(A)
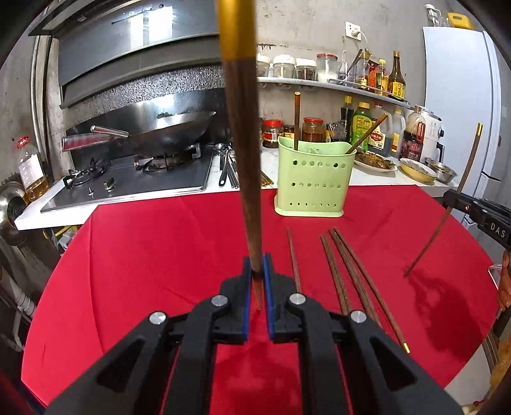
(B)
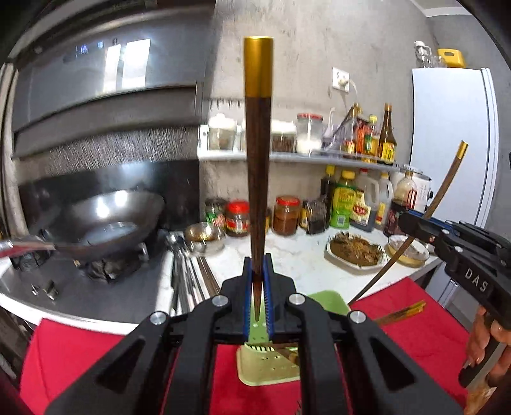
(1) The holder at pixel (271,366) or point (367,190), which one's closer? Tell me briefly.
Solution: the holder at pixel (271,366)
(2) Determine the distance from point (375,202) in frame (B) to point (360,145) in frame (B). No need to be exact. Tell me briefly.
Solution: 25 cm
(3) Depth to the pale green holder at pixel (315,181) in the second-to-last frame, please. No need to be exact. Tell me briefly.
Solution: About 33 cm from the camera.
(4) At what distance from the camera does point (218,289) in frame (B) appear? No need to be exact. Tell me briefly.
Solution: The depth is 43 cm.
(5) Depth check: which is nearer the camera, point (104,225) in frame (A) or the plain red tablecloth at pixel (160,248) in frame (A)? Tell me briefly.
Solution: the plain red tablecloth at pixel (160,248) in frame (A)
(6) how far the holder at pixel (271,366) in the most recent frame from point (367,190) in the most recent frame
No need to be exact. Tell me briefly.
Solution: Around 76 cm.
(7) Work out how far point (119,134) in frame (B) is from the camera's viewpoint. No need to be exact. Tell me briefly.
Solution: It's about 50 cm away.
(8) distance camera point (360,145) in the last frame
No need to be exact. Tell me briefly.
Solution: Around 65 cm.
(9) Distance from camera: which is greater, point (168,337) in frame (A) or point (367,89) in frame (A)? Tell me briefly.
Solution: It's point (367,89) in frame (A).
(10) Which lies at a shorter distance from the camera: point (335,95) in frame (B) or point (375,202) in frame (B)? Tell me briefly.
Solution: Point (335,95) in frame (B) is closer to the camera.
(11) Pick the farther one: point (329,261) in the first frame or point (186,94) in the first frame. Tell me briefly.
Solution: It would be point (186,94) in the first frame.
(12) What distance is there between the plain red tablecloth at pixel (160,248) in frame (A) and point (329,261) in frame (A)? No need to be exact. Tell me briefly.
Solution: About 27 cm apart.
